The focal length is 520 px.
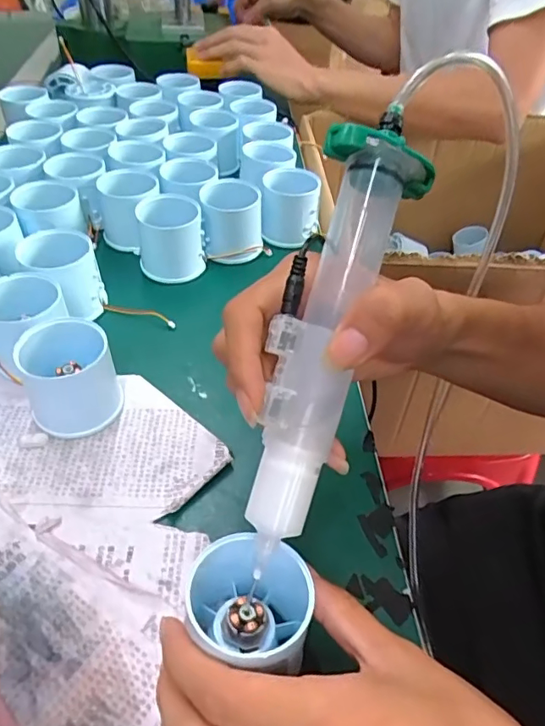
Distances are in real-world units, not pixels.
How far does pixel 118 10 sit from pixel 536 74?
2.647ft

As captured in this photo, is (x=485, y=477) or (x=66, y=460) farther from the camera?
(x=485, y=477)

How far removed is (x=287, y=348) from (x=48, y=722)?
0.596 feet

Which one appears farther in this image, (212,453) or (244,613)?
(212,453)

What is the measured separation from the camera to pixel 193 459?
31.0 centimetres

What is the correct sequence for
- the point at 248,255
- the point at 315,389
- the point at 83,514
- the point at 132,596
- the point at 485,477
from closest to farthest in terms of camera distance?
the point at 315,389 < the point at 132,596 < the point at 83,514 < the point at 248,255 < the point at 485,477

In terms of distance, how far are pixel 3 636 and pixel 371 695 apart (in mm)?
168

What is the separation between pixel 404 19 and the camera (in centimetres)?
91.2

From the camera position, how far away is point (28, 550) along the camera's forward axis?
0.267m

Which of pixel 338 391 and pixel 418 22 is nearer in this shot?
pixel 338 391

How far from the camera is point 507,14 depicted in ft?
1.979

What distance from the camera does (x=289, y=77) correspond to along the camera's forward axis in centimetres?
65.1

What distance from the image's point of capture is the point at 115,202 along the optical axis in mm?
433

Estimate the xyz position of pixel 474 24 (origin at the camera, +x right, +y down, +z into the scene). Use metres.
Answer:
(0.276, -0.462, 0.716)

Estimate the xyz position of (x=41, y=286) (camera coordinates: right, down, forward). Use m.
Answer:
(-0.153, -0.051, 0.348)

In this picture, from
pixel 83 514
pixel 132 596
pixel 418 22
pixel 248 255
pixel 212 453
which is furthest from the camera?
pixel 418 22

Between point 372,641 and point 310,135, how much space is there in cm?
65.8

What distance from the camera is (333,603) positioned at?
0.221 m

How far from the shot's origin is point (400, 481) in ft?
2.396

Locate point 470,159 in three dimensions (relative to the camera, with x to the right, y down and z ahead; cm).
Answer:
(27.5, -28.2, 72.6)

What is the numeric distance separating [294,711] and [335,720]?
1.4 cm

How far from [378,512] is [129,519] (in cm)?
13.8

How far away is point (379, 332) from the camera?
0.650 ft
